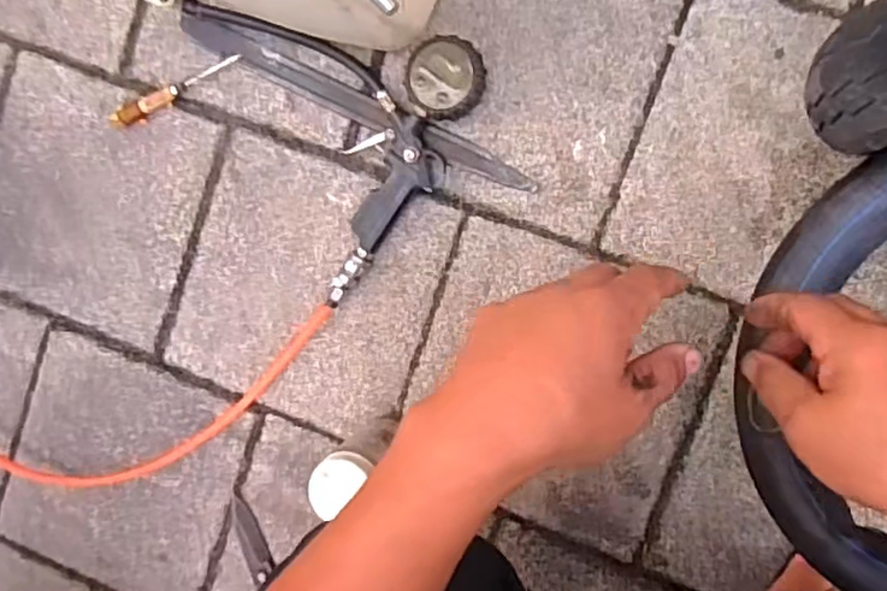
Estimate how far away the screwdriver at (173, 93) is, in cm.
71.4
